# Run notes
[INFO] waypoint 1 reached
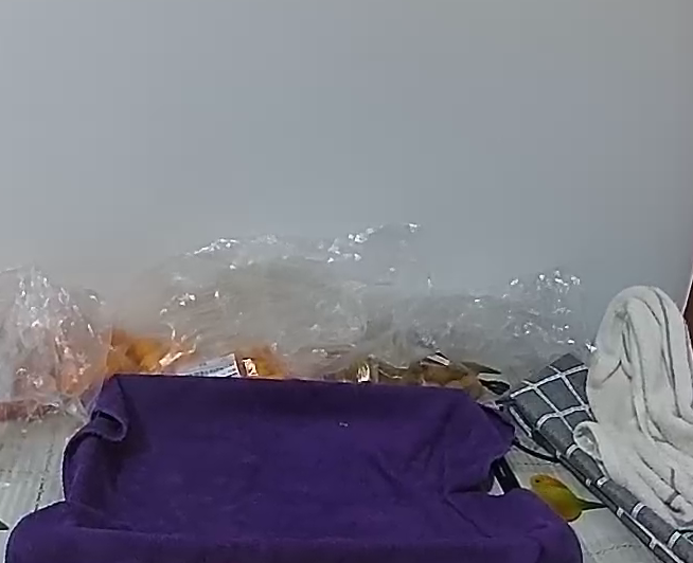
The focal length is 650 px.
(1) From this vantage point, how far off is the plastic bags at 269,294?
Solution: 63.2 centimetres, roughly.
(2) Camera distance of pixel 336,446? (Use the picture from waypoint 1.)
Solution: I'd estimate 54.2 centimetres.
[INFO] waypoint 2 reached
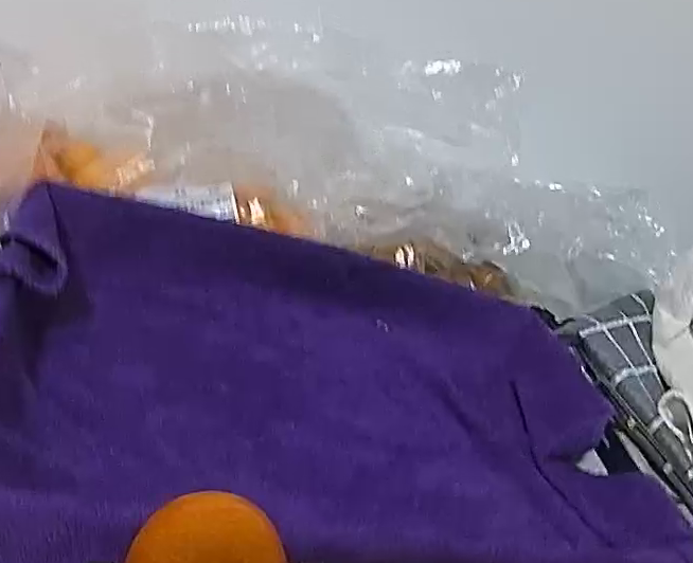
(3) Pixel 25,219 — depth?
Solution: Maybe 26.7 centimetres.
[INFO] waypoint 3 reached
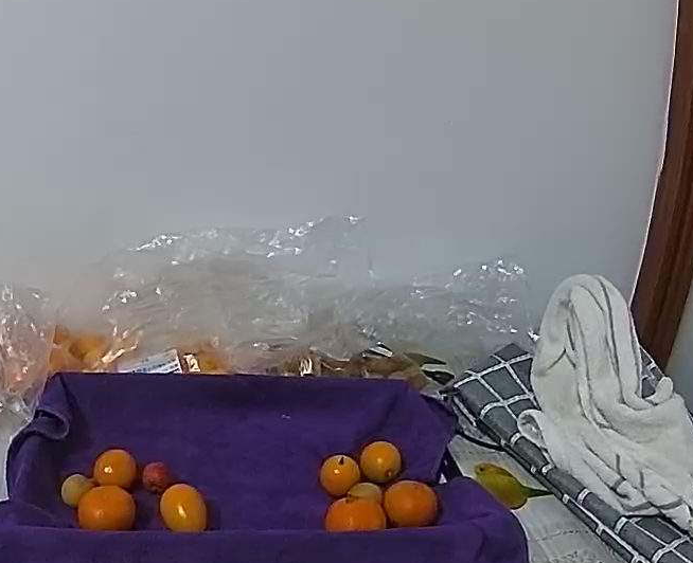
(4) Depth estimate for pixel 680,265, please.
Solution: About 78.9 centimetres.
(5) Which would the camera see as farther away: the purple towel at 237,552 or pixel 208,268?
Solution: Pixel 208,268 lies farther out.
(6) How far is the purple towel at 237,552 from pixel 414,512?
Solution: It's about 13.7 centimetres.
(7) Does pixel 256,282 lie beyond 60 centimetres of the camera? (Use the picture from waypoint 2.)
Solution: no
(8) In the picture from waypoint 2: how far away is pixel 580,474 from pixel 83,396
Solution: Roughly 26.8 centimetres.
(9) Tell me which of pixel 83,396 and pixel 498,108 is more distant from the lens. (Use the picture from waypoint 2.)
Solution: Pixel 498,108 is more distant.
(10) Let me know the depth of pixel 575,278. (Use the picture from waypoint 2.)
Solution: Looks like 50.0 centimetres.
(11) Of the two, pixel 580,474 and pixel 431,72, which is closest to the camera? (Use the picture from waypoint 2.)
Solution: The closer one is pixel 580,474.
